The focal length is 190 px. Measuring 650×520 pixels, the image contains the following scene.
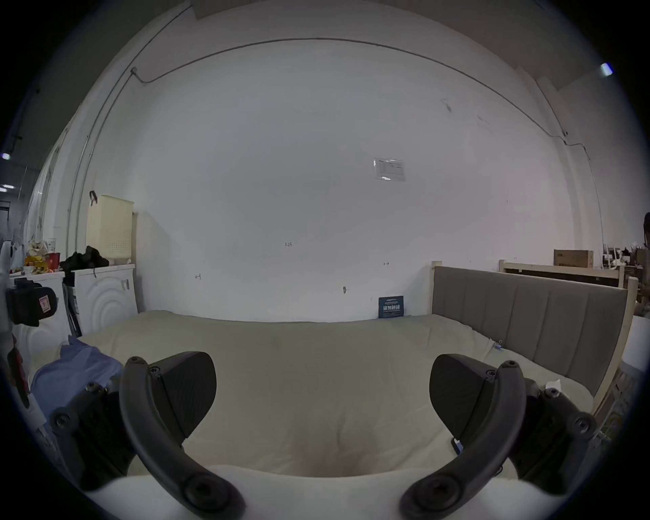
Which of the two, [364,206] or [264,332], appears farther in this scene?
[364,206]

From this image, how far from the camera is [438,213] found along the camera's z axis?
119.4cm

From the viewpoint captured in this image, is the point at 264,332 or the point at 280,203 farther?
the point at 280,203

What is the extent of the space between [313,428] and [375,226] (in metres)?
1.090

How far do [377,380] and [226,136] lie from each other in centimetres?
165.9

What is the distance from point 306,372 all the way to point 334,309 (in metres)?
0.611

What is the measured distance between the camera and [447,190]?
1193mm

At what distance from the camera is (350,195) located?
116.0cm

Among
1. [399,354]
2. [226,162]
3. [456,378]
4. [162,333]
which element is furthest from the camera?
[226,162]

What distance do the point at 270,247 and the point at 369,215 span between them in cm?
64.7

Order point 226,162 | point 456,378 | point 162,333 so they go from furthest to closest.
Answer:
point 226,162 > point 162,333 > point 456,378

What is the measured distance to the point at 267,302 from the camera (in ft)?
3.757

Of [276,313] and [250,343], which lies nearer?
[250,343]

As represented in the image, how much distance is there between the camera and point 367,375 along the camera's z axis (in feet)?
1.767

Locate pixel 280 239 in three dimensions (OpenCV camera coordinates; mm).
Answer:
(-274, -128, 1144)

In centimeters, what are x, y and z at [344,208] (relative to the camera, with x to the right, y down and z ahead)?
(12.2, -32.4, 116.1)

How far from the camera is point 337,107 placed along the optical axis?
112.7 cm

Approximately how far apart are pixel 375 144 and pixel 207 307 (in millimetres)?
1606

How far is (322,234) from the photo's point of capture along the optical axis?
115.8 centimetres

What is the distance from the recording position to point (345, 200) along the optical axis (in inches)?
45.67

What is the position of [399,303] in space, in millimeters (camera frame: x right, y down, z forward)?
(492, 286, 1190)

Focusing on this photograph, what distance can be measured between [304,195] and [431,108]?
1408 mm

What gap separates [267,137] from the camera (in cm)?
111.3
